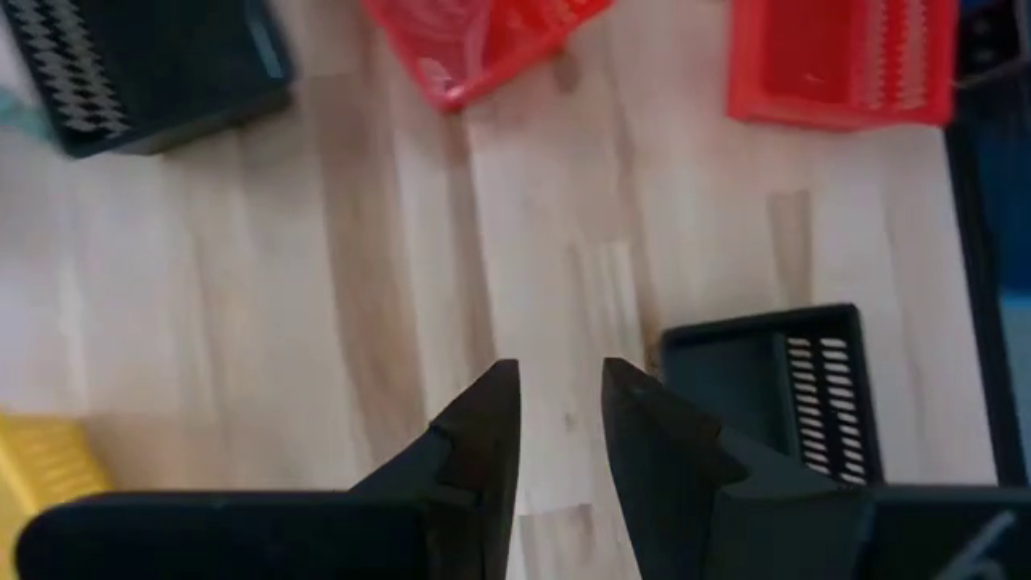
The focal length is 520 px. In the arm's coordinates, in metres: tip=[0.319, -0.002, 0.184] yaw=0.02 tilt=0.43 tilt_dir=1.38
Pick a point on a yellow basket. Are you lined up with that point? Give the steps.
Yellow basket: pixel (52, 474)
Where the gripper would land: (505, 352)
Offset right in the image: about -0.210 m
Offset up in the image: about -0.054 m
Image right, in the arm's axes = (cos(yaw), sin(yaw)) = (cos(0.02), sin(0.02)) = (1.000, 0.020)
Image up, in the arm's axes = (-sin(yaw), cos(yaw)) = (-0.020, 1.000)
Move = offset right * image right + offset up * image up = -0.210 * (1.000, 0.020) + (-0.054) * (-0.020, 1.000) = (-0.209, -0.058) m
New position = tip + move = (0.319, -0.002) + (-0.209, -0.058) = (0.110, -0.060) m
Distance to move = sqrt((-0.209)^2 + (-0.058)^2) = 0.217 m
Lined up (within 0.02 m)? 0.217 >= 0.02, so no
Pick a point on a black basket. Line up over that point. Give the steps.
Black basket: pixel (155, 71)
Where the gripper would land: (505, 352)
Offset right in the image: about -0.197 m
Offset up in the image: about 0.157 m
Image right, in the arm's axes = (cos(yaw), sin(yaw)) = (cos(0.02), sin(0.02)) = (1.000, 0.020)
Image up, in the arm's axes = (-sin(yaw), cos(yaw)) = (-0.020, 1.000)
Move = offset right * image right + offset up * image up = -0.197 * (1.000, 0.020) + 0.157 * (-0.020, 1.000) = (-0.200, 0.153) m
New position = tip + move = (0.319, -0.002) + (-0.200, 0.153) = (0.119, 0.151) m
Distance to move = sqrt((-0.200)^2 + 0.153^2) = 0.252 m
Already lined up (within 0.02 m)? 0.252 >= 0.02, so no
